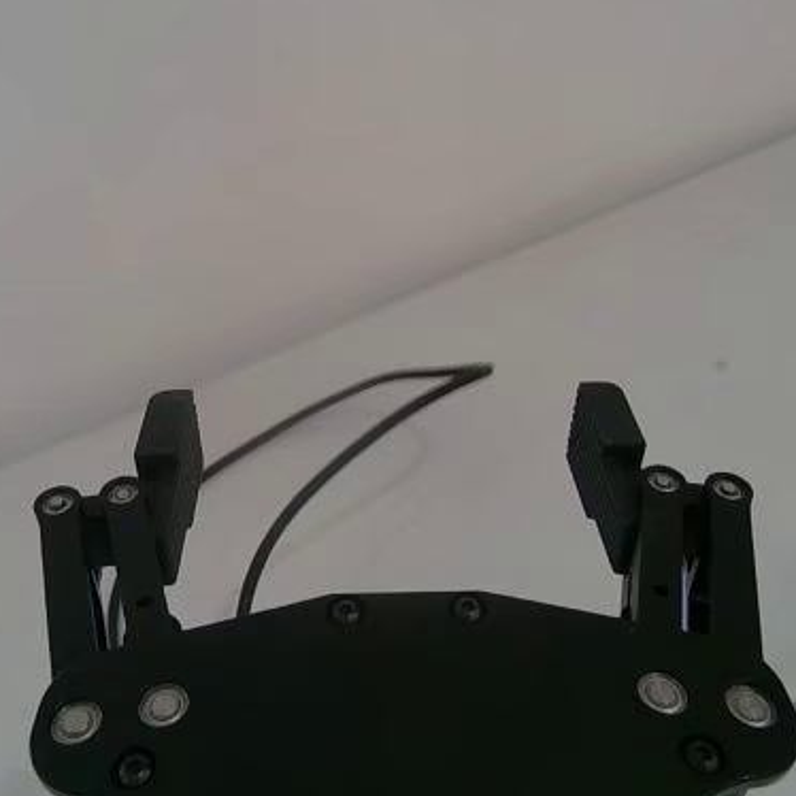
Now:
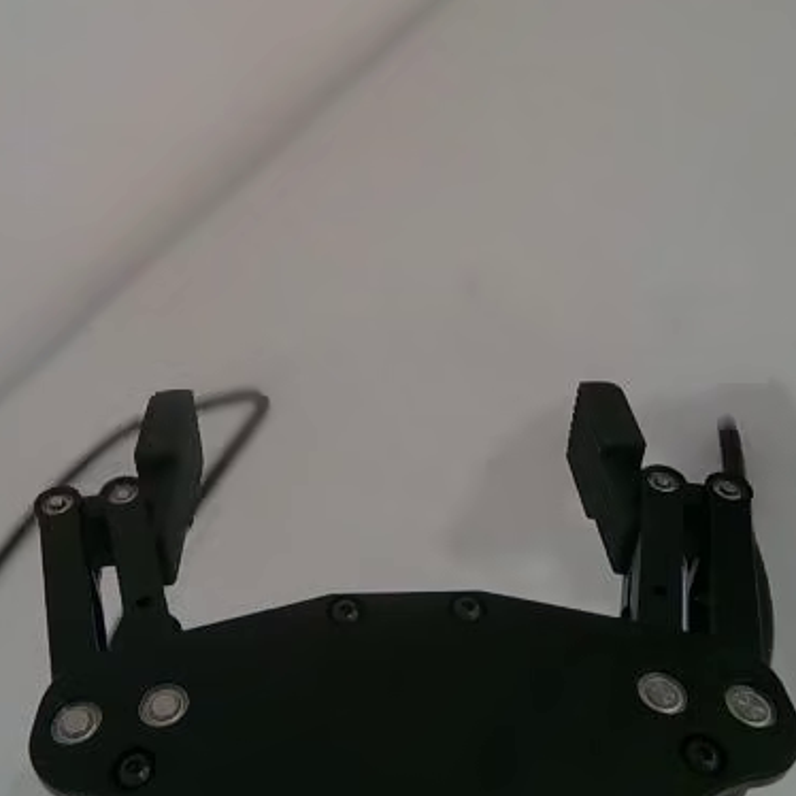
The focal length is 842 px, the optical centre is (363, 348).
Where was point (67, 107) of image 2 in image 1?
[398, 100]
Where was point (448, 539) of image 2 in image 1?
hidden
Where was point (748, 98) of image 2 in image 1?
out of view
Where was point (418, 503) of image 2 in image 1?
hidden
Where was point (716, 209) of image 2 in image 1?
out of view
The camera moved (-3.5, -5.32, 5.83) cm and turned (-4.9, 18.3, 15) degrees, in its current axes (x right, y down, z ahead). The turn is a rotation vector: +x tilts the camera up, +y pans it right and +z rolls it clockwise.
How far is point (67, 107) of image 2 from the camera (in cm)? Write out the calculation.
In image 1: (398, 100)
Lens distortion: small
Corrected for the turn = (398, 100) rotated by (4.9, -18.3, -15) degrees = (40, 41)
Disparity in y = 41 - 107 = -66 px
Pixels from centre = 41 - 348 = -307 px
Depth = (focal length * move down - pixels from centre * move ahead) / disparity = (842 * (-5.32) - (-307) * 5.83) / (-66) = (-4479.44 - (-1789.81)) / (-66) = -2689.63 / (-66) = 40.8 cm
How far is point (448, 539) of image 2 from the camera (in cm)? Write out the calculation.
In image 1: hidden, so can't triangulate
Estimated depth: about 29.9 cm
